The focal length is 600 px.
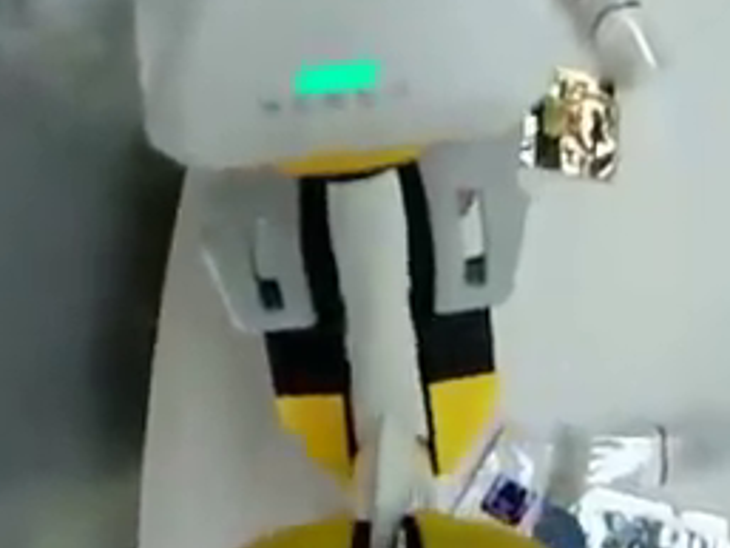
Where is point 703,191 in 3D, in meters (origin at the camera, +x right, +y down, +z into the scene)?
(0.187, -0.044, 0.291)

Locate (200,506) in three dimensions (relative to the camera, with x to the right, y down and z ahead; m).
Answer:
(-0.087, 0.122, 0.289)

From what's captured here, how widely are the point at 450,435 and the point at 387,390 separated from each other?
0.374ft

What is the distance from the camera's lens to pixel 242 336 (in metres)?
0.30

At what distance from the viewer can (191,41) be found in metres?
0.07

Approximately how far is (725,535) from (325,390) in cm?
24.7

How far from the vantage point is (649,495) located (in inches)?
10.49

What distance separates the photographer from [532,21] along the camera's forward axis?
2.90 inches

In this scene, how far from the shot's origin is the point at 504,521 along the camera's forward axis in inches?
10.70

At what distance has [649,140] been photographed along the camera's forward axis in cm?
29.9

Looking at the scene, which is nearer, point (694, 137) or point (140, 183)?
point (694, 137)

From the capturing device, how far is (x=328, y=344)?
0.17 meters

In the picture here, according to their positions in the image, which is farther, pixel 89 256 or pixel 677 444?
pixel 89 256

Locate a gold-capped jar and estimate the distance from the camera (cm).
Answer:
[572,123], 30.5 cm

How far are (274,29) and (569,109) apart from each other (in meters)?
0.27

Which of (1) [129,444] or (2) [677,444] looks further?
(1) [129,444]

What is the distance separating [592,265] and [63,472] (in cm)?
30.8

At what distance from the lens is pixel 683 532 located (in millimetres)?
260
